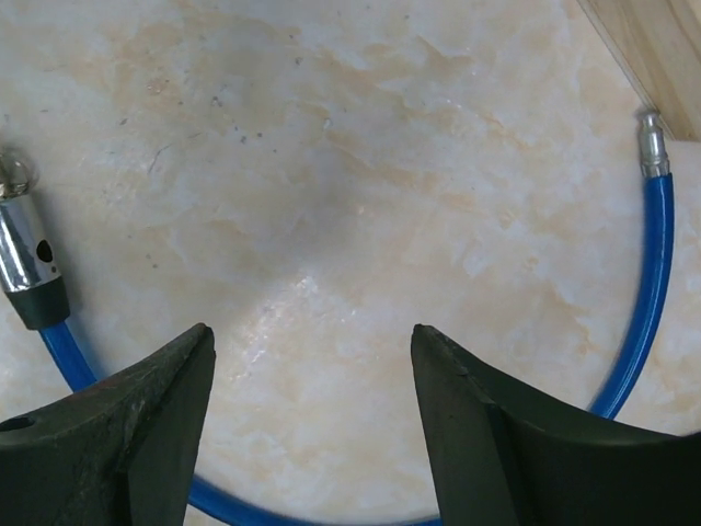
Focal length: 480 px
Question: Is it the case that the point at (269, 72) lies farther from the camera than the point at (431, 335)? (Y/N)
Answer: Y

Question: what is distance of the point at (135, 31) to the camera
Answer: approx. 0.201 m

Question: What is the distance between the camera and the point at (354, 492)?
Answer: approx. 0.282 m

